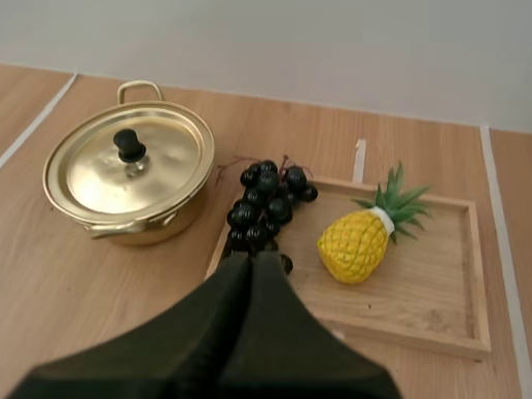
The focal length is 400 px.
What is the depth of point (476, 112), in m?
0.535
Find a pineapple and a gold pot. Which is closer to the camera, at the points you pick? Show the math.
Pineapple: pixel (353, 242), depth ≈ 35.6 cm
Gold pot: pixel (129, 173), depth ≈ 39.6 cm
Compare the depths: 35.6 < 39.6
Closer to the camera: pineapple
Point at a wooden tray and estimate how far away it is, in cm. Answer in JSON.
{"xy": [422, 301], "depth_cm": 37.9}
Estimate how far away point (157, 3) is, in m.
0.501
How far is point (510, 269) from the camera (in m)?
0.410
